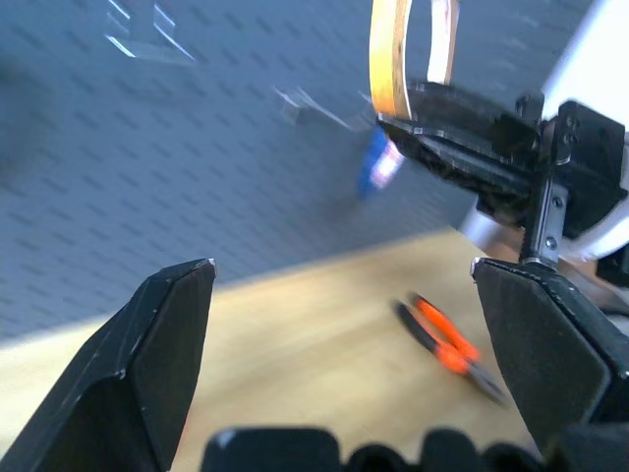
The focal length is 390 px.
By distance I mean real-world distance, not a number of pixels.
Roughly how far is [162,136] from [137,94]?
1.37 inches

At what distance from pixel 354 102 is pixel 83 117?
0.218m

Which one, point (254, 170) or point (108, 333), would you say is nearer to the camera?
point (108, 333)

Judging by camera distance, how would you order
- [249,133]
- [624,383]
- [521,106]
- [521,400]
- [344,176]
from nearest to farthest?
[624,383] < [521,400] < [521,106] < [249,133] < [344,176]

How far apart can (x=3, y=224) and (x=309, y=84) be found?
0.802ft

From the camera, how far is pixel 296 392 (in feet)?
1.184

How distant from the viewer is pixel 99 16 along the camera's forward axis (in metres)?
0.215

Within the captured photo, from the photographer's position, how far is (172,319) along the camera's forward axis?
0.075m

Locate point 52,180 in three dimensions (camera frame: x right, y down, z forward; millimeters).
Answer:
(-177, -38, 259)

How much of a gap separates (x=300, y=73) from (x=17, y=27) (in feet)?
0.590

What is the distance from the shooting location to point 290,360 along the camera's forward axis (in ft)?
1.268

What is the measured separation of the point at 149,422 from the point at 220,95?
0.260m

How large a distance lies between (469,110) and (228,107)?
0.187m

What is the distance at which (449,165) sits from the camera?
0.170 metres

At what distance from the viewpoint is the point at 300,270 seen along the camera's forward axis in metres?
0.484

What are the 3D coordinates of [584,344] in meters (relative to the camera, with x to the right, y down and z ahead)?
(0.046, 0.019, 0.066)

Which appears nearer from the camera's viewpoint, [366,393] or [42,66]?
[42,66]

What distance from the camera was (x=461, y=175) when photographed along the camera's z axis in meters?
0.173

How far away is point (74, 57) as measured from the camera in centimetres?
22.1

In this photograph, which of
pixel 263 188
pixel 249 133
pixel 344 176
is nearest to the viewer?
pixel 249 133

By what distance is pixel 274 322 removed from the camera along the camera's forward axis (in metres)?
0.418

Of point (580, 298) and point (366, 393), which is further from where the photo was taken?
point (366, 393)

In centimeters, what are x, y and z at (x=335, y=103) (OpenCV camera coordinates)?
(1.9, -11.8, 34.2)
